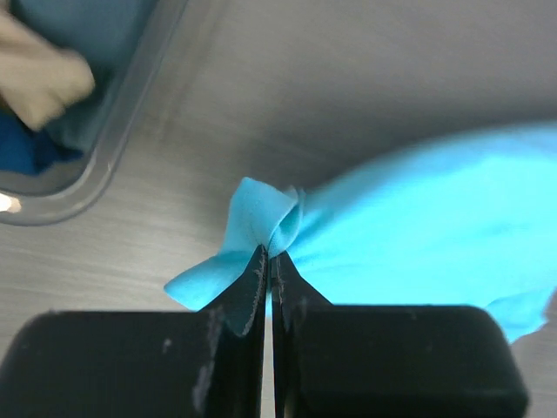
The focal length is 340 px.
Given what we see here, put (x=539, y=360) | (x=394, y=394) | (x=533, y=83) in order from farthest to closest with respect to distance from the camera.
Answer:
(x=539, y=360) > (x=533, y=83) > (x=394, y=394)

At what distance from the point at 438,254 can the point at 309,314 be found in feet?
1.001

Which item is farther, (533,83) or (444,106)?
(533,83)

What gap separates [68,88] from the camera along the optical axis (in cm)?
17.5

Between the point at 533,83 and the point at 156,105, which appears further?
the point at 533,83

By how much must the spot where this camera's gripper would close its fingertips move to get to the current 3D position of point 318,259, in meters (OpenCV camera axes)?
(0.033, 0.020, 0.117)

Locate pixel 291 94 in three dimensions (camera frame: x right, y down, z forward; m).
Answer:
(0.011, -0.100, 0.292)

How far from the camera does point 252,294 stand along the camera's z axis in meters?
0.090

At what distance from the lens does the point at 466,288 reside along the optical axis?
339 millimetres

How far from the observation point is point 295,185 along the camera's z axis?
1.032 feet

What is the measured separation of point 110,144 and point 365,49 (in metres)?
0.234

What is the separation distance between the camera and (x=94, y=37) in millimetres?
215

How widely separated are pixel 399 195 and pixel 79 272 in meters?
0.261

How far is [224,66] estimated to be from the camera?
0.269m

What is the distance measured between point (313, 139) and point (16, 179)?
0.221 metres

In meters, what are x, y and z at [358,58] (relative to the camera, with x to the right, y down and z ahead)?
(0.070, -0.136, 0.303)

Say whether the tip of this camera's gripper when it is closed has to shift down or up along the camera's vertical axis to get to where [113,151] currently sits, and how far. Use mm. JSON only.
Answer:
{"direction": "up", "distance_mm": 50}

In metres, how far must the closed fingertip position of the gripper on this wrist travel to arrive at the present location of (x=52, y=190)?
0.125

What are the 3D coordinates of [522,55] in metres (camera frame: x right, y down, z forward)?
(0.262, -0.167, 0.364)

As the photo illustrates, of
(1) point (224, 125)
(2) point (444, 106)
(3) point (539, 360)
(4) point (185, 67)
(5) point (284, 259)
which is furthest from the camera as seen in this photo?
(3) point (539, 360)

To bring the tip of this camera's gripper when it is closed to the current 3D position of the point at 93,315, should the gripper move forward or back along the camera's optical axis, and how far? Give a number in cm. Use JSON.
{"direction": "back", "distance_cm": 11.5}

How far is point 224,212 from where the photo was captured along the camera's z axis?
30.0cm

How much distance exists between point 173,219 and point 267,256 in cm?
17.9

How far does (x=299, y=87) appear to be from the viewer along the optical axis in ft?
0.962

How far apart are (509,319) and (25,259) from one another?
488 millimetres

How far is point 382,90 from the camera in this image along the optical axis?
12.57 inches

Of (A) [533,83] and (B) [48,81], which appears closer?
(B) [48,81]
